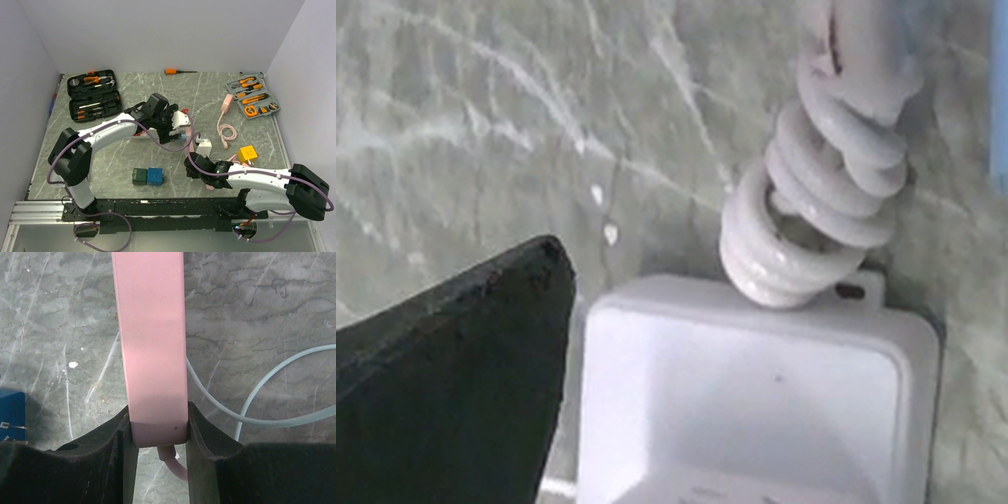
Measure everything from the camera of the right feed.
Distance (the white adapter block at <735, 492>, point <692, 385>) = 0.028 m
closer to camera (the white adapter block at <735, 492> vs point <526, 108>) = The white adapter block at <735, 492>
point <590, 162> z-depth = 0.296 m
